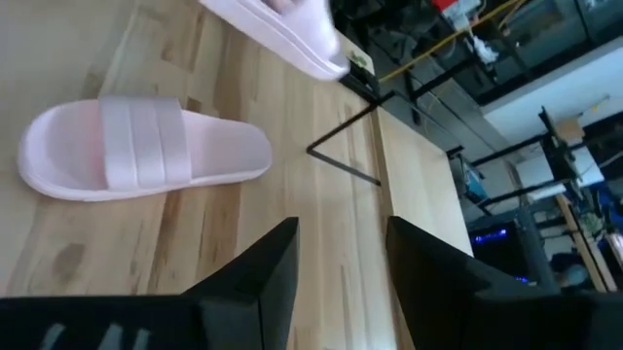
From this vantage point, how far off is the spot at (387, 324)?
Approximately 19.7 in.

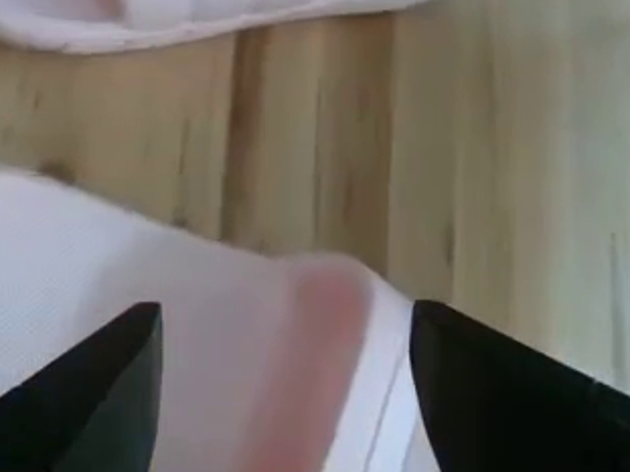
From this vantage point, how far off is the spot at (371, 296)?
Approximately 8.2 in.

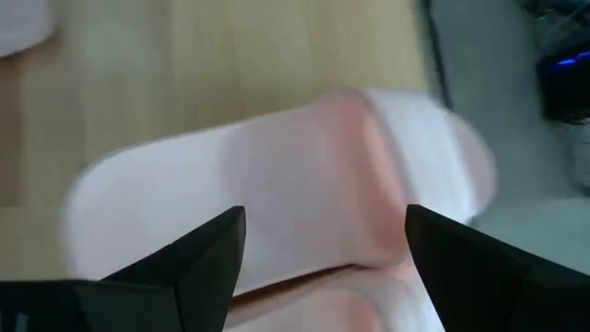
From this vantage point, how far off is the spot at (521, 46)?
Approximately 86.5 in.

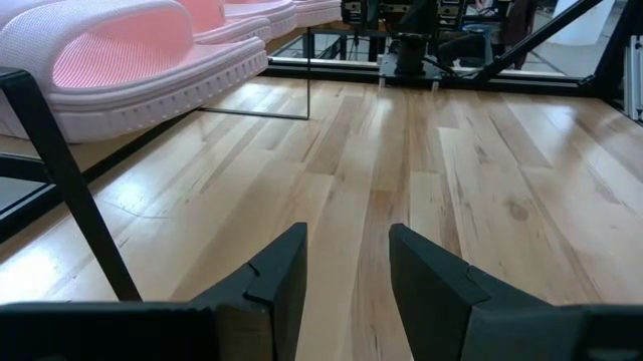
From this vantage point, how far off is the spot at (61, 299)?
Approximately 9.5 in.

